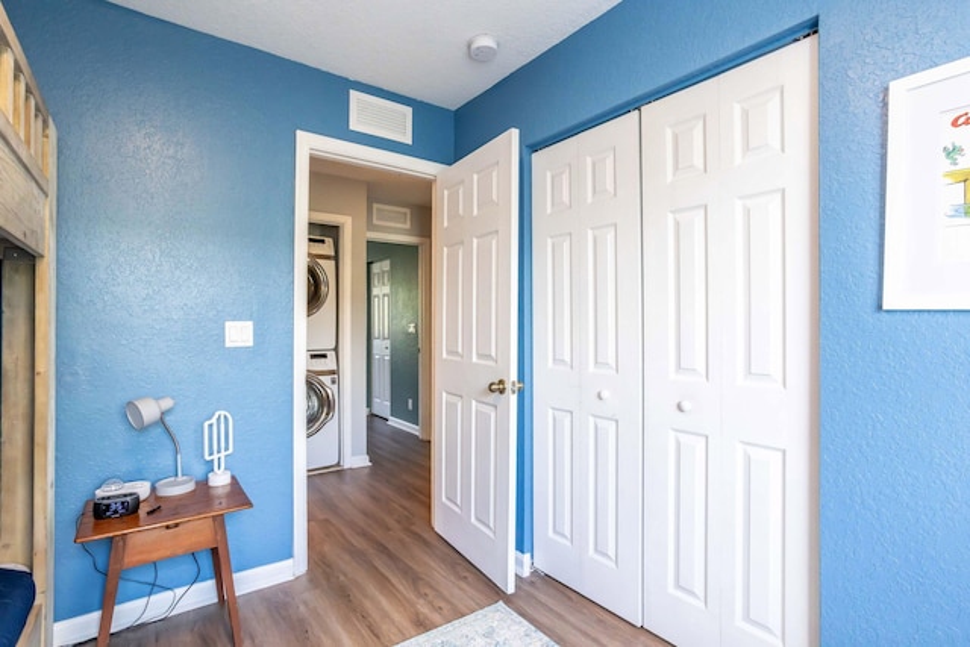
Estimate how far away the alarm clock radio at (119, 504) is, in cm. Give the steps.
Opposite edges: (92, 509), (140, 502)
Actual span ≈ 16.8 cm
Span in pixels = √((140 − 92)² + (509 − 502)²) = 49 px
Focal length ≈ 470 px
Distance from the camera = focal length × actual span ÷ span in pixels = 470 × 16.8 ÷ 49 = 161.1 cm
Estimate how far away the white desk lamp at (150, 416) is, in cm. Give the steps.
Opposite edges: (147, 397), (173, 496)
Actual span ≈ 39.5 cm
Span in pixels = √((173 − 147)² + (496 − 397)²) = 102 px
Distance from the camera = focal length × actual span ÷ span in pixels = 470 × 39.5 ÷ 102 = 182.0 cm
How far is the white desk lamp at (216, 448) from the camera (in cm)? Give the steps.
Opposite edges: (217, 410), (217, 487)
Actual span ≈ 33.8 cm
Span in pixels = 487 − 410 = 77 px
Distance from the camera = focal length × actual span ÷ span in pixels = 470 × 33.8 ÷ 77 = 206.3 cm
